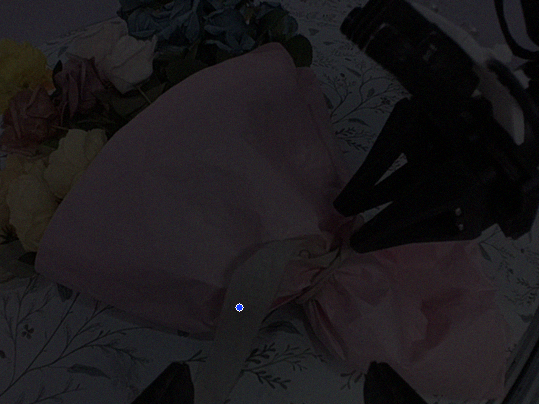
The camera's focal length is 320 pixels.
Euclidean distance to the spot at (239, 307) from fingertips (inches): 2.8
